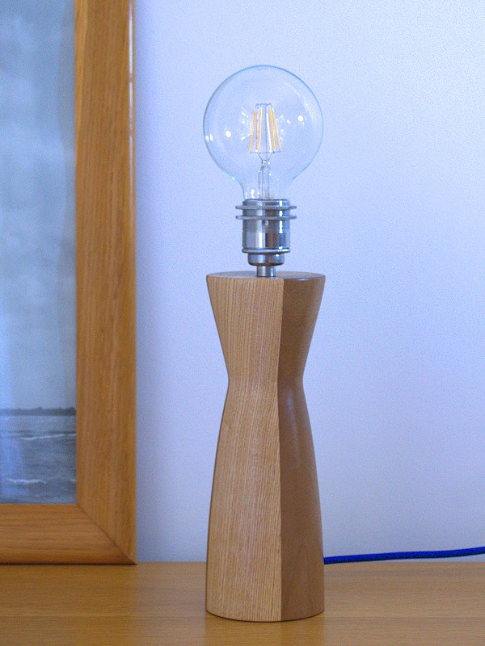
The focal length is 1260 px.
What's the end-to-end length of the table lamp at (264, 360)?
(1) 17.3 inches
(2) 33.0 inches
(1) 17.3 inches
Would the bulb filament at (264, 144) make it through a 1.8 inches-wide passage?
(1) Yes
(2) No
(1) Yes
How much does the bulb filament at (264, 144) measure along its longest side?
(1) 3.0 inches
(2) 2.0 inches
(1) 3.0 inches
Depth reading at the table lamp at (264, 360)?
(1) 25.3 inches
(2) 91.8 inches
(3) 59.7 inches
(4) 38.9 inches
(4) 38.9 inches
From end to end, how long is the chrome bulb socket at (266, 232)?
(1) 2.4 inches
(2) 1.4 inches
(1) 2.4 inches
